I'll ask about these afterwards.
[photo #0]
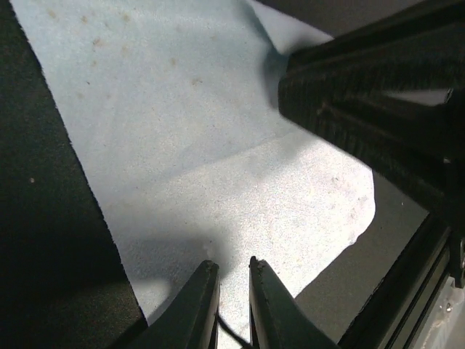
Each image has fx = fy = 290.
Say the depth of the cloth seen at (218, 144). roughly 9.7 centimetres
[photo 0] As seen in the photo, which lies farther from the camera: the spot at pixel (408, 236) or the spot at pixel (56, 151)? the spot at pixel (408, 236)
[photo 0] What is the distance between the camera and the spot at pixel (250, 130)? roughly 10.5 centimetres
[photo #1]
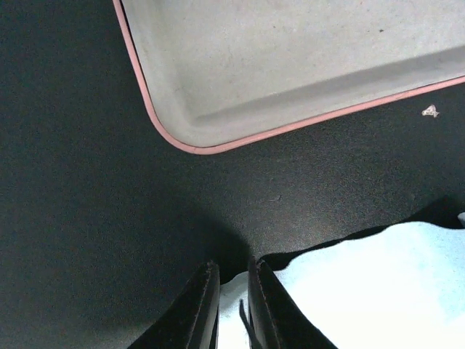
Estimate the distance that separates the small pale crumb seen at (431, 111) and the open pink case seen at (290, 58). roughly 5.6 centimetres
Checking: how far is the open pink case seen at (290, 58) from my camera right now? roughly 8.9 centimetres
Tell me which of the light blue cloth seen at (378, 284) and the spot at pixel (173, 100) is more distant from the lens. the light blue cloth seen at (378, 284)
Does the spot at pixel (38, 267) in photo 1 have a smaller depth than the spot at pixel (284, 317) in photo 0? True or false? false
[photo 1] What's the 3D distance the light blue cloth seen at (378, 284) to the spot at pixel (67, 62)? roughly 13.1 centimetres
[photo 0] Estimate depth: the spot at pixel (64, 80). roughly 6.7 centimetres
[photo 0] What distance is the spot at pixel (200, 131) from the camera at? roughly 9.2 centimetres
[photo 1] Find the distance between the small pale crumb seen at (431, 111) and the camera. roughly 10.2 centimetres
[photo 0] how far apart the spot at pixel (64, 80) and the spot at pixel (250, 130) roughly 6.1 centimetres
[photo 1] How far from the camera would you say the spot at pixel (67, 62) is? roughly 8.1 centimetres
